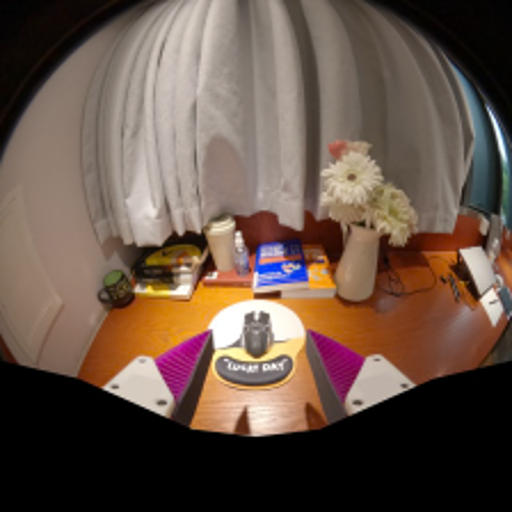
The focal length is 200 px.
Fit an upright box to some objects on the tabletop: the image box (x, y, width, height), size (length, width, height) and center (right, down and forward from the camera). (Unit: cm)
mouse pad: [210, 336, 94, 55], [20.5, 10.1, 2.1], [0.9, 22.4, 36.9] cm
orange book: [281, 245, 55, 52], [20.0, 14.3, 4.2], [15.0, 4.7, 58.8] cm

